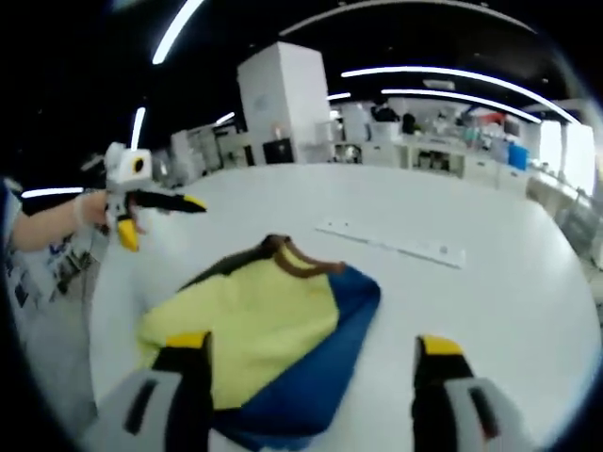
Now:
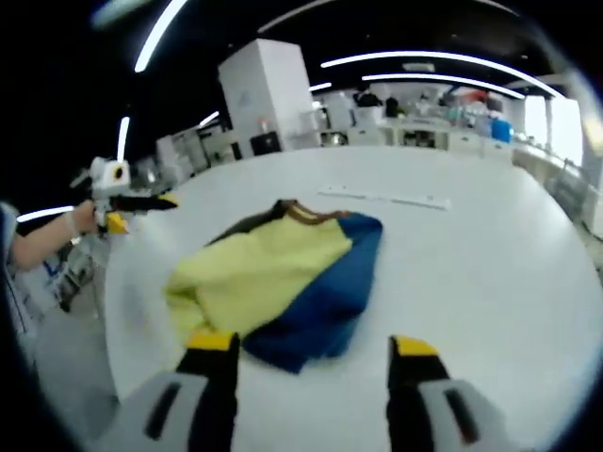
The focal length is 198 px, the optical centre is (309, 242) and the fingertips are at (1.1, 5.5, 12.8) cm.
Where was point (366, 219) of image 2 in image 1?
[361, 282]
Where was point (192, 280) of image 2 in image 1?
[159, 336]
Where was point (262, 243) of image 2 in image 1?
[241, 294]
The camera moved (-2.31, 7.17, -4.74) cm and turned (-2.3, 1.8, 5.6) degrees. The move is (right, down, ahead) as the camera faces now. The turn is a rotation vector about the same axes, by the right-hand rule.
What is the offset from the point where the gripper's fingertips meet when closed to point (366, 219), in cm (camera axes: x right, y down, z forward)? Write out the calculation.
Same point in image 1: (361, 282)
Lens distortion: small
Without the rotation = (361, 282) rotated by (2.3, -1.8, -5.6) degrees = (357, 269)
Shift in y = 269 − 219 = 50 px
Pixels from centre = 269 − 242 = 27 px
Depth = (focal length × move down − pixels from centre × move ahead) ÷ shift = (198 × 7.17 − 27 × (-4.74)) ÷ 50 = (1419.66 − (-127.98)) ÷ 50 = 1547.64 ÷ 50 = 31.0 cm
Right of the camera ≈ 9.2 cm
Down from the camera ≈ -3.7 cm
From the fingertips = (right, down, depth) − fingertips = (9.2, -3.7, 31.0) − (1.1, 5.5, 12.8) = (8.1, -9.2, 18.2) cm
If I closed now, would that point be between the fingertips? no
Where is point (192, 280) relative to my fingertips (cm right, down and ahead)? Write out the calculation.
Same point in image 1: (159, 336)
Lens distortion: too large to triangulate
Depth ≈ 20.4 cm
Right of the camera ≈ -14.0 cm
Down from the camera ≈ 4.5 cm
From the fingertips = (right, down, depth) − fingertips = (-14.0, 4.5, 20.4) − (1.1, 5.5, 12.8) = (-15.1, -1.0, 7.6) cm
If I closed now, would that point be between the fingertips? no
